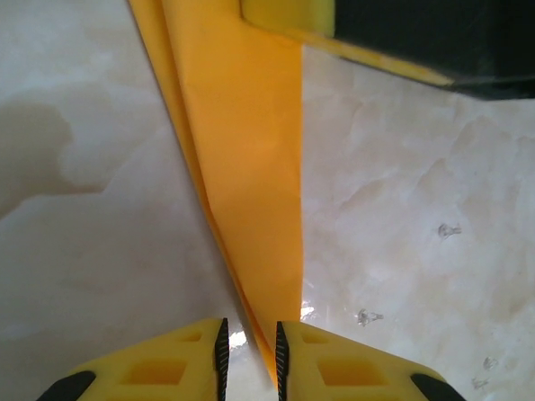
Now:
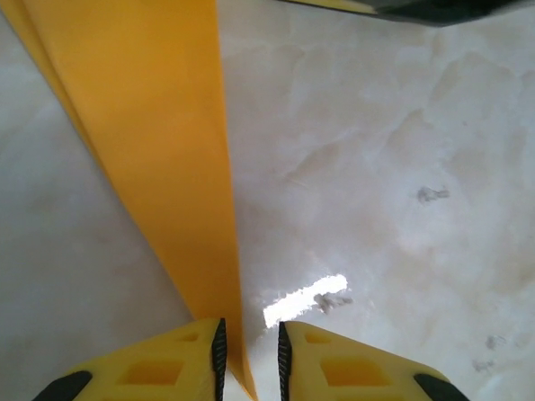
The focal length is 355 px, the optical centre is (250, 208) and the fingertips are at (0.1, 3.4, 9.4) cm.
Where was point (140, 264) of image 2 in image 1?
[215, 272]
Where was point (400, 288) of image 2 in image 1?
[420, 309]
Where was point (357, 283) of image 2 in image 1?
[387, 302]
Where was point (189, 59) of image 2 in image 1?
[278, 99]
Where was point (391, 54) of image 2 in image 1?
[425, 111]
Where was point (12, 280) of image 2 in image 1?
[114, 276]
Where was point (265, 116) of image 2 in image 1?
[330, 153]
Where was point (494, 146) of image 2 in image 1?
[496, 194]
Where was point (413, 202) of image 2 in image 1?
[434, 235]
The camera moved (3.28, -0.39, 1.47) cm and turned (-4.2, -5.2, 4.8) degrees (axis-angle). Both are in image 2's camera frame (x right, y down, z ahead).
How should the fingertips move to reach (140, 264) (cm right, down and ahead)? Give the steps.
In image 1: (215, 272)
Lens distortion: small
Without the rotation = (215, 272) rotated by (4.2, 5.2, -4.8) degrees = (252, 247)
Disparity in x = 252 - 140 = 112 px
Pixels from centre = 252 - 250 = 2 px
Depth = (focal length · move right - pixels from centre · move ahead) / disparity = (355 · 3.28 - 2 · 1.47) / 112 = (1164.4 - 2.94) / 112 = 1161.46 / 112 = 10.4 cm
Right of the camera = (x - centre x) · depth / focal length = (140 - 250) · 10.4 / 355 = -3.2 cm
Down from the camera = (y - centre y) · depth / focal length = (264 - 208) · 10.4 / 355 = 1.6 cm
From the fingertips = (right, down, depth) - fingertips = (-3.2, 1.6, 10.4) - (0.1, 3.4, 9.4) = (-3.3, -1.8, 1.0) cm
Between the fingers? no
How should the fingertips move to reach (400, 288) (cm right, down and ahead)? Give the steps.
In image 1: (420, 309)
Lens distortion: small
Without the rotation = (420, 309) rotated by (4.2, 5.2, -4.8) degrees = (465, 269)
Disparity in x = 465 - 400 = 65 px
Pixels from centre = 465 - 250 = 215 px
Depth = (focal length · move right - pixels from centre · move ahead) / disparity = (355 · 3.28 - 215 · 1.47) / 65 = (1164.4 - 316.05) / 65 = 848.35 / 65 = 13.1 cm
Right of the camera = (x - centre x) · depth / focal length = (400 - 250) · 13.1 / 355 = 5.5 cm
Down from the camera = (y - centre y) · depth / focal length = (288 - 208) · 13.1 / 355 = 3.0 cm
From the fingertips = (right, down, depth) - fingertips = (5.5, 3.0, 13.1) - (0.1, 3.4, 9.4) = (5.4, -0.4, 3.7) cm
Between the fingers? no
